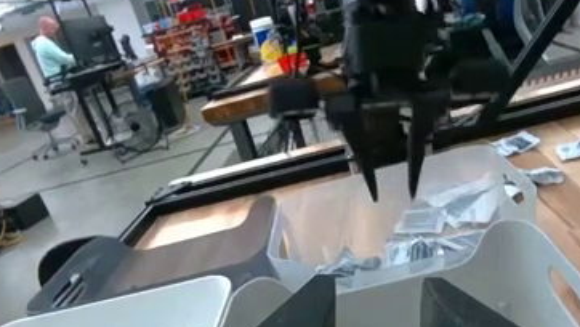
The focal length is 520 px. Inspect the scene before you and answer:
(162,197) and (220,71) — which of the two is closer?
(162,197)

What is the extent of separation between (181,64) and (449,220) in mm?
4386

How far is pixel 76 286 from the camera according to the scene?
47.9 cm

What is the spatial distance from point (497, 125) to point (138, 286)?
56.3 cm

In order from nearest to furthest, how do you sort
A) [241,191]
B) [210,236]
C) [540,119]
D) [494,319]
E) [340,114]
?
1. [494,319]
2. [340,114]
3. [210,236]
4. [540,119]
5. [241,191]

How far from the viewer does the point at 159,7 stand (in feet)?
15.114

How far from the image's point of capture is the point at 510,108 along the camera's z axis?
0.795m

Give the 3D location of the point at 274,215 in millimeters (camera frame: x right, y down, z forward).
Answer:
(-13, 49, 487)

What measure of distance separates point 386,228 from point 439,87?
0.204 meters

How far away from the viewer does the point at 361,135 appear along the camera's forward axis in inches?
16.20

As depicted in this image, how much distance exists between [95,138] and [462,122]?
4265 mm

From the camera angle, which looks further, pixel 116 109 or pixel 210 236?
pixel 116 109

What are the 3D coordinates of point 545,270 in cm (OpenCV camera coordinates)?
(15.7, 6.5, 30.1)

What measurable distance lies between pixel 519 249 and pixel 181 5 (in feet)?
15.027

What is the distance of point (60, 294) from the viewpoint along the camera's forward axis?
46.5 cm

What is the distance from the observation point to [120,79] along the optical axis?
4.527 m

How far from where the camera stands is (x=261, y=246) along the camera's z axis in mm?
471

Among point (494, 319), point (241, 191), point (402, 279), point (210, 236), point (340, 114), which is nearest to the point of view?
point (494, 319)

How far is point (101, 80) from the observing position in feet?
14.824

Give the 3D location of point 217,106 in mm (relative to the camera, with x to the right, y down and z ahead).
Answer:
(-232, -181, 1752)

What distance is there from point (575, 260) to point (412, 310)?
15.8 cm

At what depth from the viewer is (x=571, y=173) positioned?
55.3 cm

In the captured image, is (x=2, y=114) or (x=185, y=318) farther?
(x=2, y=114)
